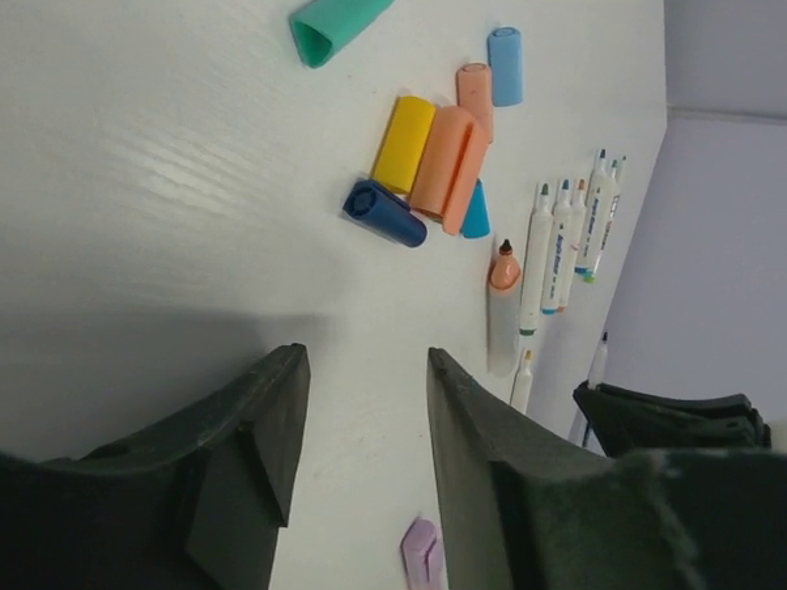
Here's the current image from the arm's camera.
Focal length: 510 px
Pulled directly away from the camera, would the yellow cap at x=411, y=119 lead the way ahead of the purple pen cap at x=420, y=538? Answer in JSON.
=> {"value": "no"}
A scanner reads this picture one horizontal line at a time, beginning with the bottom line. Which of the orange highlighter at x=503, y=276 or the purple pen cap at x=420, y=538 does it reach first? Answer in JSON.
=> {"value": "the purple pen cap"}
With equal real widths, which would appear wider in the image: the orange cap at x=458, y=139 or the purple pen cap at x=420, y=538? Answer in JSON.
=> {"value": "the orange cap"}
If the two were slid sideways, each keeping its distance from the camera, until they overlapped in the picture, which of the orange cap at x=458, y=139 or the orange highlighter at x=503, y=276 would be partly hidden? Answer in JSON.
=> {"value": "the orange highlighter"}
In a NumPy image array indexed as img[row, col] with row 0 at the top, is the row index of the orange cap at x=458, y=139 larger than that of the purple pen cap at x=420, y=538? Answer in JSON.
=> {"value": "no"}
